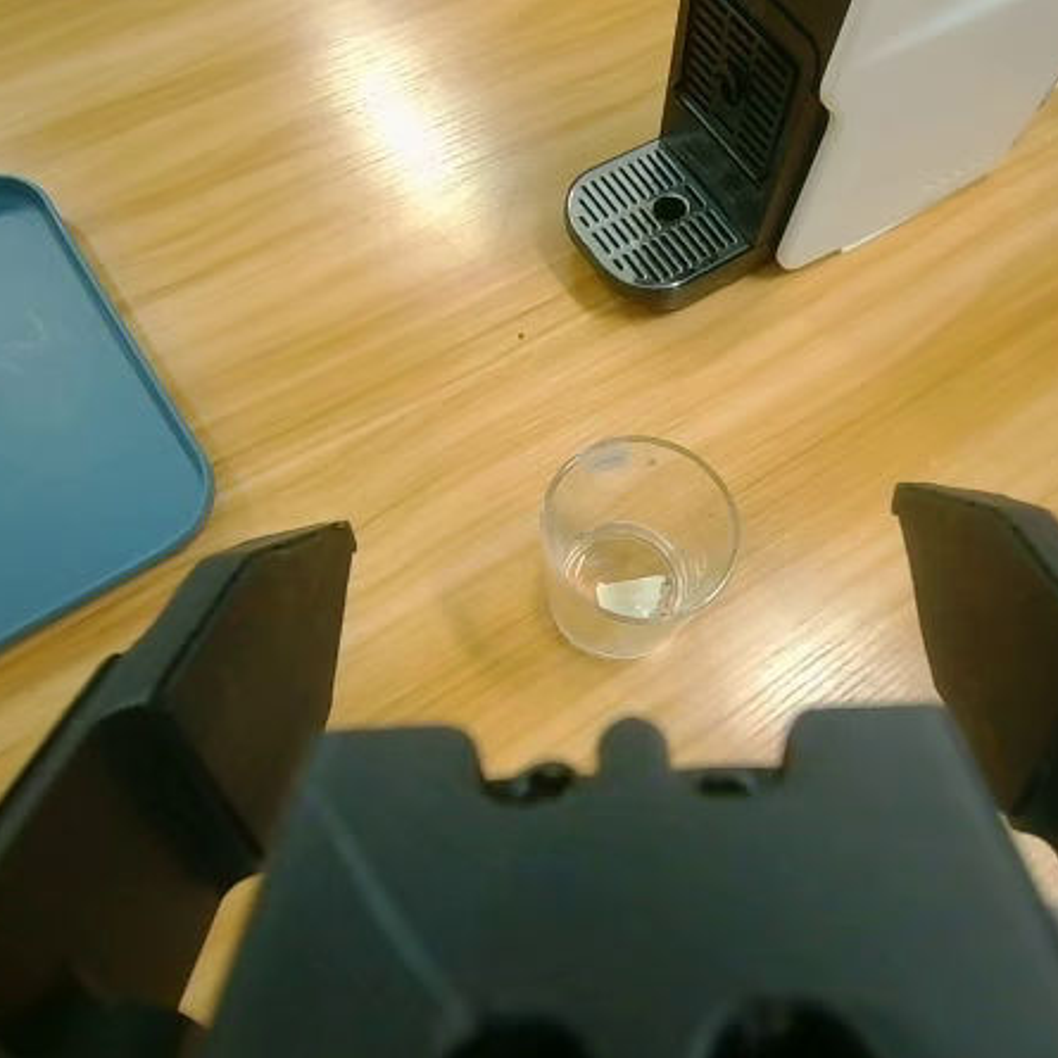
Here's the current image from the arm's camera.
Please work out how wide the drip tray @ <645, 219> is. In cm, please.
About 8.8cm.

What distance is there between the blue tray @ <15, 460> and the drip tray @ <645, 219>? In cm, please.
~32.0cm

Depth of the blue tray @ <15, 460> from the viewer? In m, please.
0.318m.

